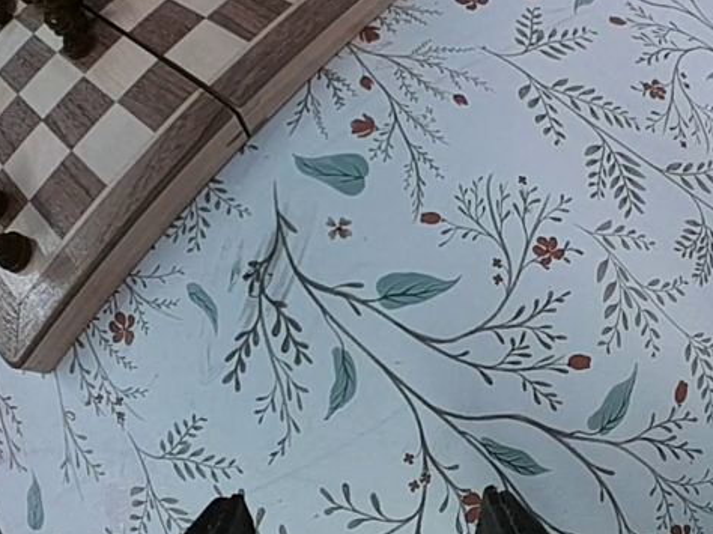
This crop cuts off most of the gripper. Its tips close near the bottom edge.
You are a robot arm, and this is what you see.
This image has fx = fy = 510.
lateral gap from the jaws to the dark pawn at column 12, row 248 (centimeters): 14.2 to the left
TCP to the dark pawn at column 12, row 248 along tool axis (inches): 4.0
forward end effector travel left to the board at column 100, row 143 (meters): 0.142
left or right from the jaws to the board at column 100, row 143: left
